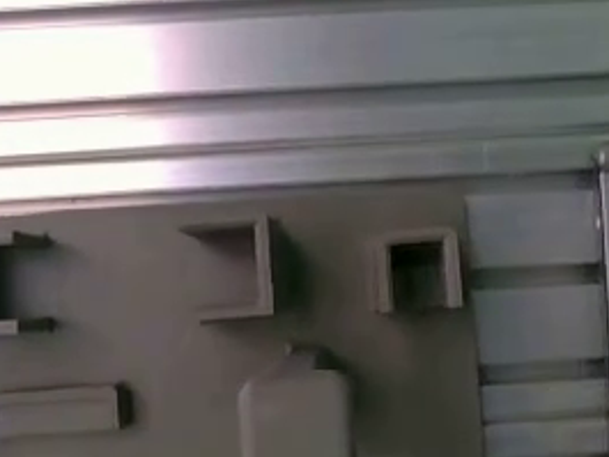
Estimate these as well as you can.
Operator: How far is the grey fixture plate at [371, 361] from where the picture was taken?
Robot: The estimated depth of the grey fixture plate at [371, 361] from the camera is 36.9 cm.
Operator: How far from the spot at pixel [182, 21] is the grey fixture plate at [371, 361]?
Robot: Going straight from the grey fixture plate at [371, 361] to the spot at pixel [182, 21] covers 16.1 cm.
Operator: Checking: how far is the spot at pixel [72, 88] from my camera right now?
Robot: As far as I can tell, the spot at pixel [72, 88] is 38.6 cm from the camera.
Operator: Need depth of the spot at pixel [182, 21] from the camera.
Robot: The distance between the camera and the spot at pixel [182, 21] comes out to 38.6 cm.
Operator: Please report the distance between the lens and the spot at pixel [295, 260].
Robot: The distance between the camera and the spot at pixel [295, 260] comes out to 37.3 cm.
